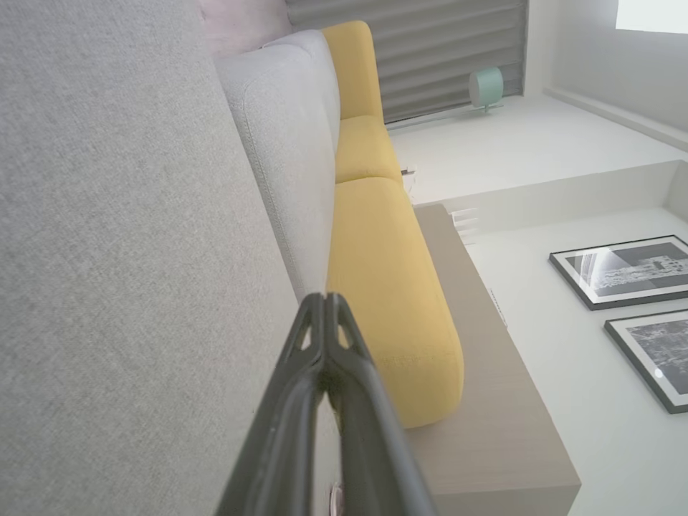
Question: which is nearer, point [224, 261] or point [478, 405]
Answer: Point [224, 261].

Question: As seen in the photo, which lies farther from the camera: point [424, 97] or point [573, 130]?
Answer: Point [424, 97].

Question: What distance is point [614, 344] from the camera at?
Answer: About 4.5 feet.

